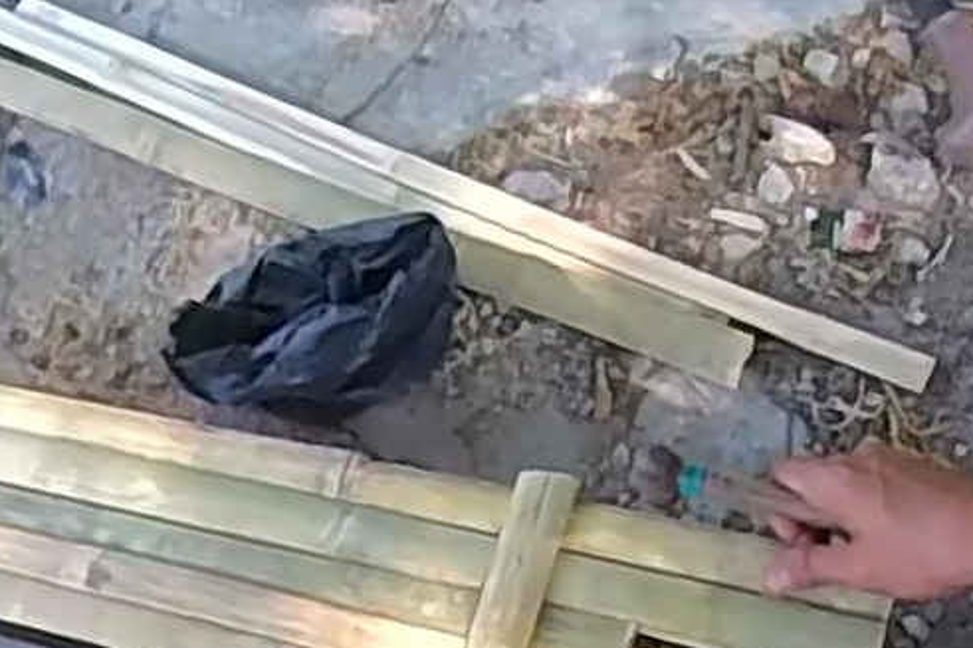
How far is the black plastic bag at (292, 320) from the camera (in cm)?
85.5
